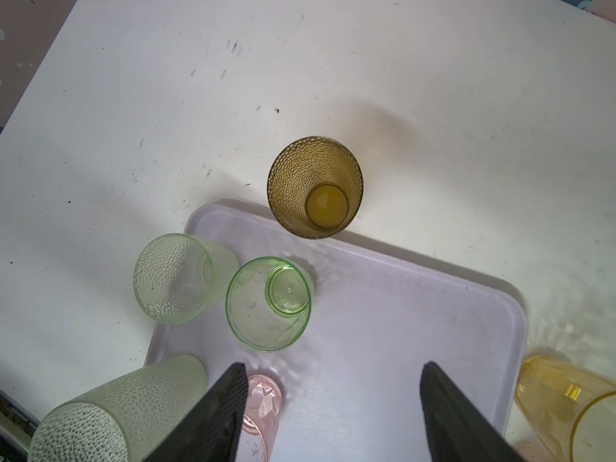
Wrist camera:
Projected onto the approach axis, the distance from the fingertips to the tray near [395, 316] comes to 14.8cm.
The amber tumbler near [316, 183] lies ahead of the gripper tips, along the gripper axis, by 22.2cm.
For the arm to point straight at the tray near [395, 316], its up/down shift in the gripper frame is 12.1cm down.
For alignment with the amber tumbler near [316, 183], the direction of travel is left.
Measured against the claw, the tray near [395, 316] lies right.
